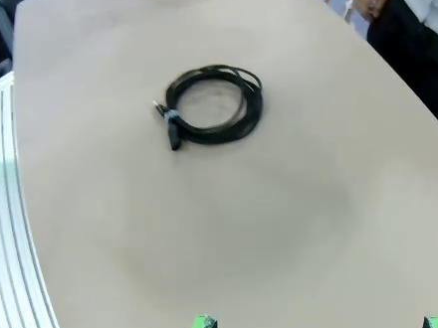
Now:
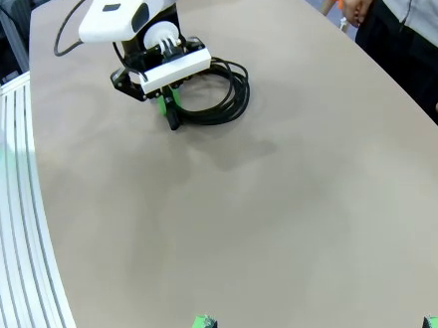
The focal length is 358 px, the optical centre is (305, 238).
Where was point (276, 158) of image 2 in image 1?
[287, 183]
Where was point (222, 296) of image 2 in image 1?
out of view
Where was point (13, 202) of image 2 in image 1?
[4, 217]
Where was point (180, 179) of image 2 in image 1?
[182, 209]
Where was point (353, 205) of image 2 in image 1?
[371, 237]
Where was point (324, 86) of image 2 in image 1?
[337, 95]
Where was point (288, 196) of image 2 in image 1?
[301, 228]
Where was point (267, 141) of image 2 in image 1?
[276, 163]
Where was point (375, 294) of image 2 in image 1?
out of view
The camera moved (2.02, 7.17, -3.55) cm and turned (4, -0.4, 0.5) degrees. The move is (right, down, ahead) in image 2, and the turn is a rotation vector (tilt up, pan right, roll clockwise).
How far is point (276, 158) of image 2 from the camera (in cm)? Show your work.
Match in image 1: (287, 183)
Lens distortion: small
Without the rotation = (287, 183) rotated by (-4, 0.4, -0.5) degrees = (289, 209)
Disparity in y = 209 − 158 = 51 px
Pixels from centre = 209 − 238 = -29 px
Depth = (focal length × move down − pixels from centre × move ahead) ÷ disparity = (358 × 7.17 − (-29) × (-3.55)) ÷ 51 = (2566.86 − 102.95) ÷ 51 = 2463.91 ÷ 51 = 48.3 cm
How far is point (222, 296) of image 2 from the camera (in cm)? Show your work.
Match in image 1: out of view, so can't triangulate
Estimated depth ≈ 38.9 cm
